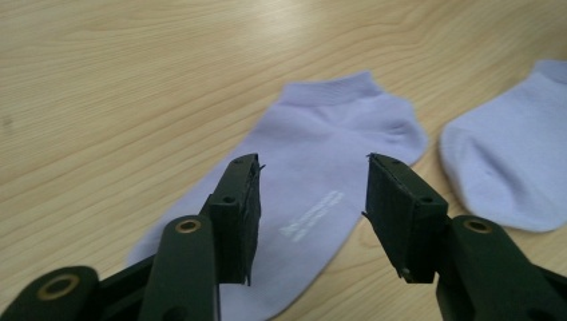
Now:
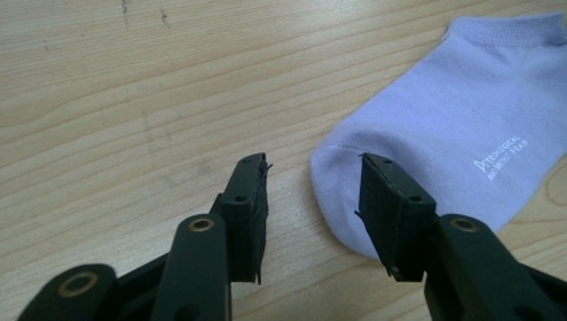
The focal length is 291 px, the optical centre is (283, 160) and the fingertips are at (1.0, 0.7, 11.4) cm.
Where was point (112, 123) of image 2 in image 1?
out of view
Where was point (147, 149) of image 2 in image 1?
out of view
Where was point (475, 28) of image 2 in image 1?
[300, 92]
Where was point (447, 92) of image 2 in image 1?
[275, 157]
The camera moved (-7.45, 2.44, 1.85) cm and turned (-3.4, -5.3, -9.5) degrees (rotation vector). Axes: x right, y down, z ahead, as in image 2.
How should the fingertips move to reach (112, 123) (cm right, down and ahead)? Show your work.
In image 1: out of view, so can't triangulate
Estimated depth ≈ 13.9 cm
Right of the camera = (x - centre x) * depth / focal length = (112 - 283) * 13.9 / 291 = -8.2 cm
Down from the camera = (y - centre y) * depth / focal length = (123 - 160) * 13.9 / 291 = -1.8 cm
Offset = (right, down, depth) - fingertips = (-8.2, -1.8, 13.9) - (1.0, 0.7, 11.4) = (-9.2, -2.5, 2.5) cm
Would closing now pinch that exact spot? no
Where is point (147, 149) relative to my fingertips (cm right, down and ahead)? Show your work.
In image 1: out of view, so can't triangulate
Estimated depth ≈ 13.4 cm
Right of the camera = (x - centre x) * depth / focal length = (147 - 283) * 13.4 / 291 = -6.3 cm
Down from the camera = (y - centre y) * depth / focal length = (149 - 160) * 13.4 / 291 = -0.5 cm
Offset = (right, down, depth) - fingertips = (-6.3, -0.5, 13.4) - (1.0, 0.7, 11.4) = (-7.3, -1.2, 2.0) cm
Would closing now pinch that exact spot? no
